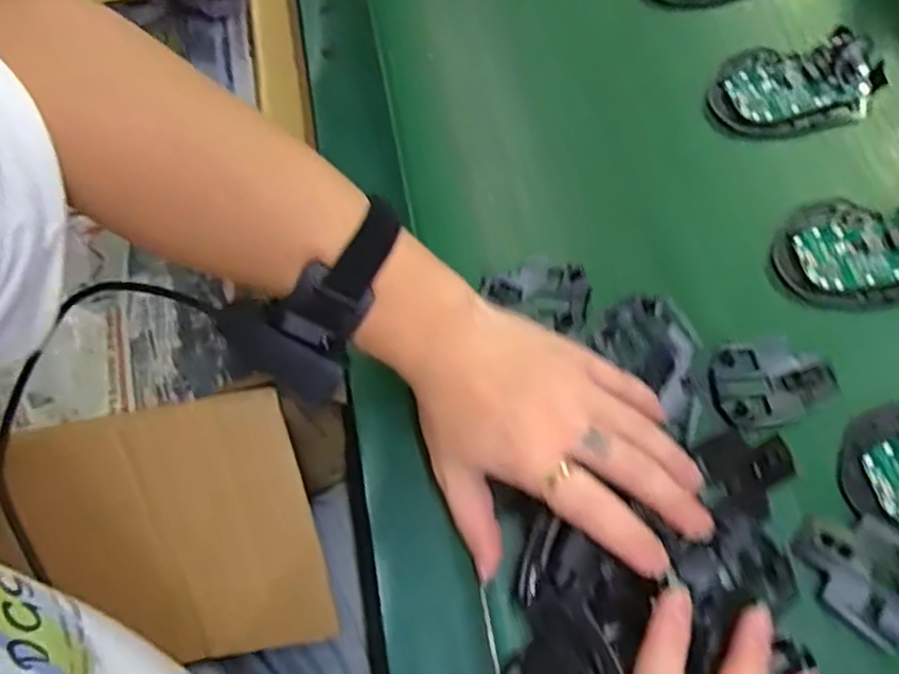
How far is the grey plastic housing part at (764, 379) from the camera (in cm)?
41.2
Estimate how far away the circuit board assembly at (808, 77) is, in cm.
49.5
